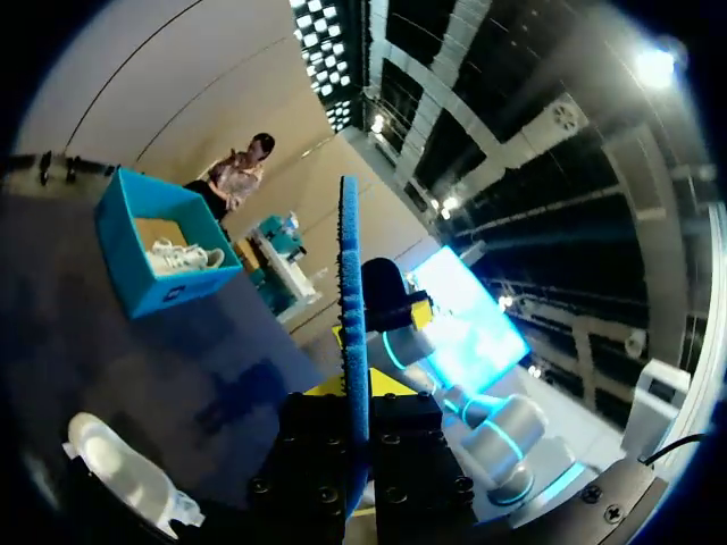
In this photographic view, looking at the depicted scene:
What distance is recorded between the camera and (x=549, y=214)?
11.468 ft

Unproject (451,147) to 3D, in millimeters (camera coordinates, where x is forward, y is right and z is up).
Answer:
(4685, 2102, 3042)

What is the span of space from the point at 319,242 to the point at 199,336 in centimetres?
196.1

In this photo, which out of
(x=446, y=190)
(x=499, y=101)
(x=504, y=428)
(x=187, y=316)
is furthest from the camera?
(x=446, y=190)

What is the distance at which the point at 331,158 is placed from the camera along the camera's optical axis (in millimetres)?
2484

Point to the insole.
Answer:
(349, 341)

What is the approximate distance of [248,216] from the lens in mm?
2519

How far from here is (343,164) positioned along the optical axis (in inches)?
97.13

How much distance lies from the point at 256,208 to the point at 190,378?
8.225 feet

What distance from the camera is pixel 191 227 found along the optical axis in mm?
635

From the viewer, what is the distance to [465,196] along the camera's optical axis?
213.15 inches

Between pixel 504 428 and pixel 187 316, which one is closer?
pixel 504 428

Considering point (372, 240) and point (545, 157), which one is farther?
point (545, 157)

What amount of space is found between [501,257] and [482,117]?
3.60 m

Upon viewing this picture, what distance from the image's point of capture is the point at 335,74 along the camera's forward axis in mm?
4631

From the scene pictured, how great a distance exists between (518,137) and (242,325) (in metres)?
4.77

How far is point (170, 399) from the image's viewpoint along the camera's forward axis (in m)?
0.30

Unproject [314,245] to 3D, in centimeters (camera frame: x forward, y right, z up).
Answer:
(238.7, -47.2, 32.9)
